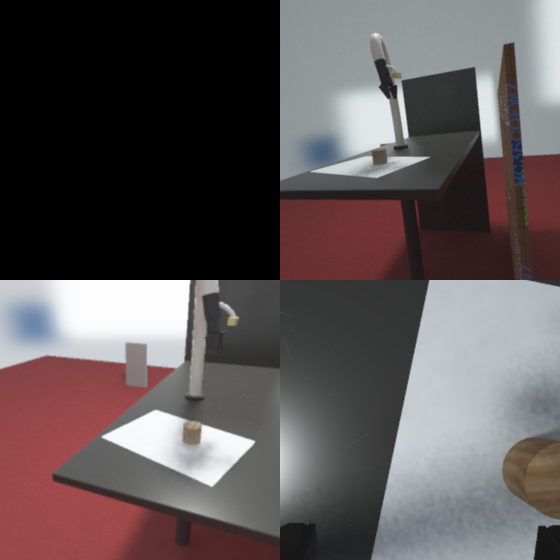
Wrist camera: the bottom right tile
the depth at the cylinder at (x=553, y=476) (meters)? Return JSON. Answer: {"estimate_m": 0.316}
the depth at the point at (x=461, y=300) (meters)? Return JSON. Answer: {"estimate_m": 0.366}
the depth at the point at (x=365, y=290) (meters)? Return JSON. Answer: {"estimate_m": 0.358}
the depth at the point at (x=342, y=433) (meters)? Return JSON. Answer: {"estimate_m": 0.359}
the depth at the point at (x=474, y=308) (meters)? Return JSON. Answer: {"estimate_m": 0.367}
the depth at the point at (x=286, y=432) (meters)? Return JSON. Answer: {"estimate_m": 0.354}
